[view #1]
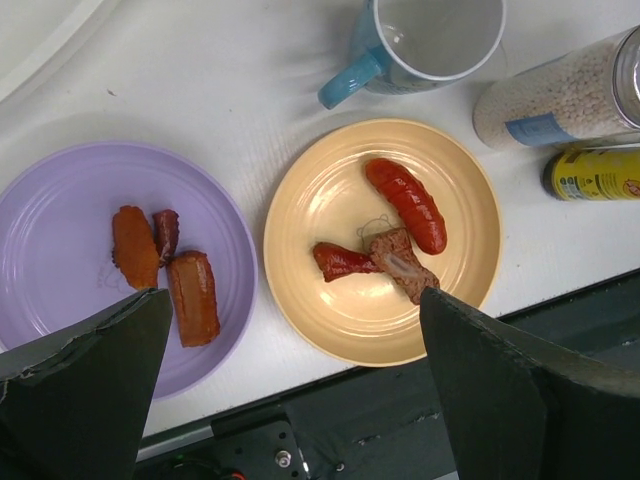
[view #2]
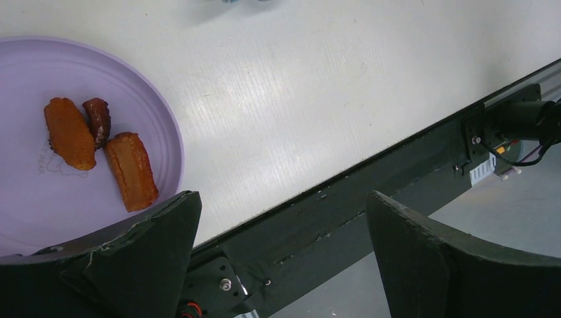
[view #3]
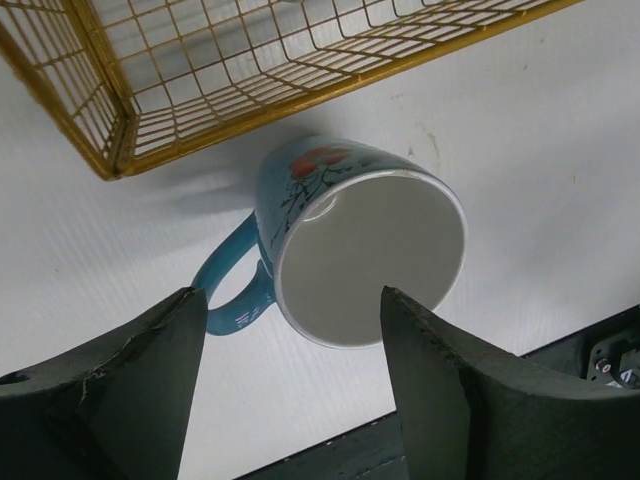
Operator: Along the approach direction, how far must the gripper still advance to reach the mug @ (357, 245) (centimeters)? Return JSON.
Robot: {"result_cm": 4.8}
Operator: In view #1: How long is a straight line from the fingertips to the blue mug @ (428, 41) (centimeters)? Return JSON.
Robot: {"result_cm": 26.0}
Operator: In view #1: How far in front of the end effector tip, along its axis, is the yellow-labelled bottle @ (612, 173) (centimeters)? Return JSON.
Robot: {"result_cm": 16.3}
